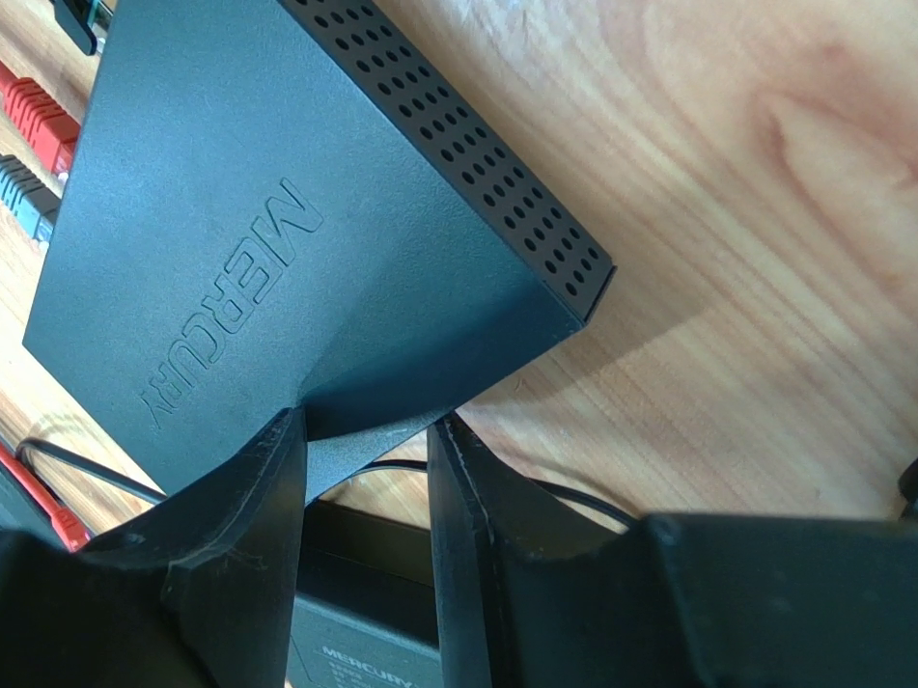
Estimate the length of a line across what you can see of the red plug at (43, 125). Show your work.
Real span ≈ 1.3 cm
Opposite edges: (28, 141), (61, 108)
Apparent span = √((61 − 28)² + (141 − 108)²) = 47 px
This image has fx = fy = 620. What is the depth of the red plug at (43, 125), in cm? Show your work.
Distance = focal length × real span ÷ apparent span = 620 × 1.3 ÷ 47 = 17.1 cm
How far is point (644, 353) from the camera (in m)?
0.124
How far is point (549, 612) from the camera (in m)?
0.051
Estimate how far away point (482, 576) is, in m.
0.076
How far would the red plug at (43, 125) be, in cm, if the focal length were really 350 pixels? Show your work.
Distance = focal length × real span ÷ apparent span = 350 × 1.3 ÷ 47 = 9.7 cm
